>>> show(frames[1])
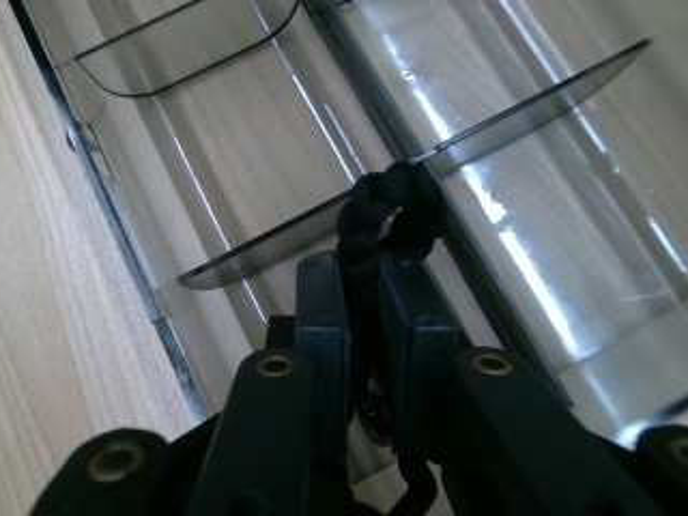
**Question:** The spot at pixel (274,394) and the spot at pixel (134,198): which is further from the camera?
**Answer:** the spot at pixel (134,198)

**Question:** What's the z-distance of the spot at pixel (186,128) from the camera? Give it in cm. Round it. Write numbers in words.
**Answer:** thirteen centimetres

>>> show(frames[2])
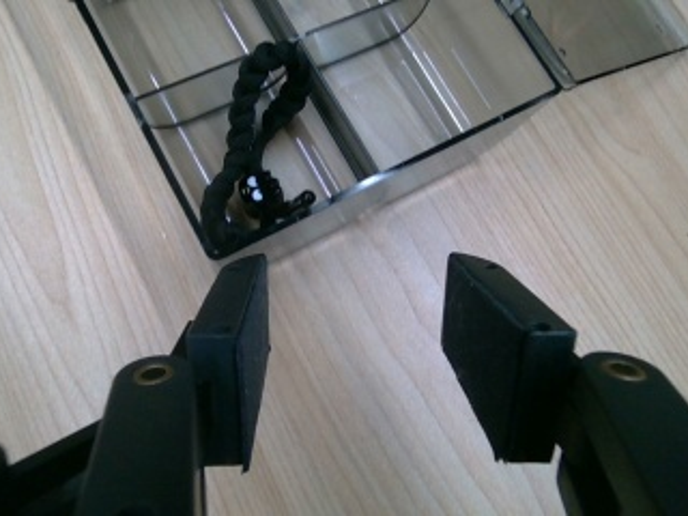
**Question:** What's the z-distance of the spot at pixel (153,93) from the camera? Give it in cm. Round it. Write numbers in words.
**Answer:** fourteen centimetres

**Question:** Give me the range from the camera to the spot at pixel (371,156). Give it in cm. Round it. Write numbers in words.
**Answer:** eighteen centimetres

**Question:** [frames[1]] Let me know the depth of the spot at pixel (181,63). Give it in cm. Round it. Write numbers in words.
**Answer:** twelve centimetres

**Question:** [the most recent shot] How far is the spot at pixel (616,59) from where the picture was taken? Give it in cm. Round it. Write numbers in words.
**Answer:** twenty-two centimetres

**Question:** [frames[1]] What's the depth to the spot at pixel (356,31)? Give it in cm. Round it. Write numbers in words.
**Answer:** thirteen centimetres

